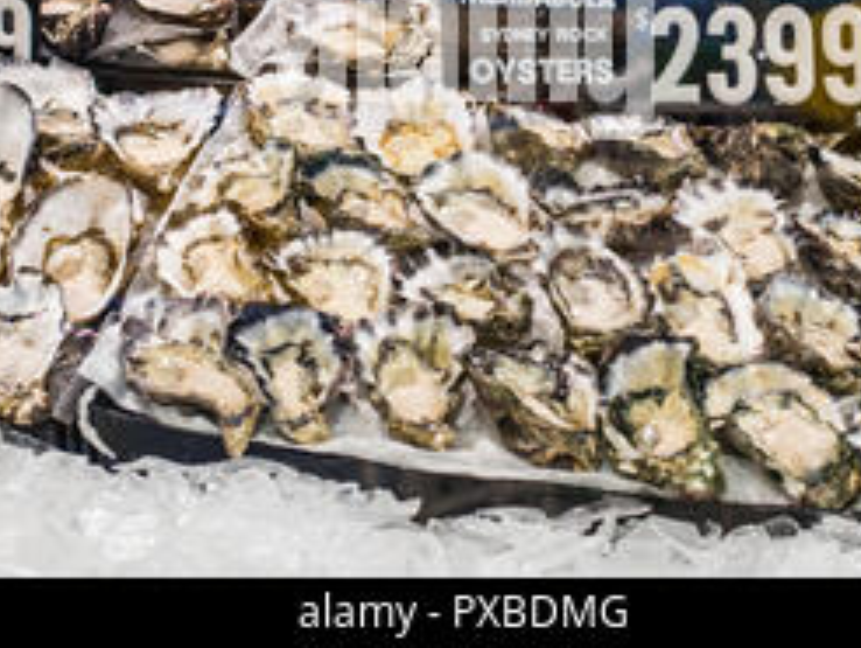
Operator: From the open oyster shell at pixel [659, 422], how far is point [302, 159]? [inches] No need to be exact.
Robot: ~9 in
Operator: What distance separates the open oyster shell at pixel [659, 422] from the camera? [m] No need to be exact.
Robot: ~1.14 m
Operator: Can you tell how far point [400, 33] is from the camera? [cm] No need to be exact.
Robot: ~121 cm
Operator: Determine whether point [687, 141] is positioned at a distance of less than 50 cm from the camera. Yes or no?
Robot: no
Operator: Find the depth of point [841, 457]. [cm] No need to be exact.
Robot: ~112 cm
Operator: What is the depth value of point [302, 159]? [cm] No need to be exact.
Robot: ~122 cm
